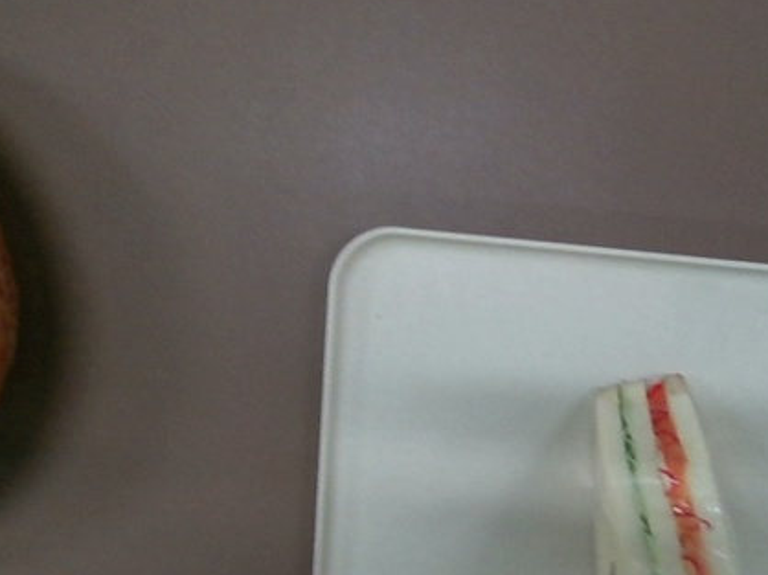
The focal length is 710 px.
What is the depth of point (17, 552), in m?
0.420
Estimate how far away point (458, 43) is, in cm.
36.0
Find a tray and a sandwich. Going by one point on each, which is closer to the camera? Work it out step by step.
Tray: at (447, 408), depth ~ 39.2 cm
Sandwich: at (669, 518), depth ~ 33.3 cm
Comparison: 33.3 < 39.2
Closer to the camera: sandwich
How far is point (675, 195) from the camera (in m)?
0.367
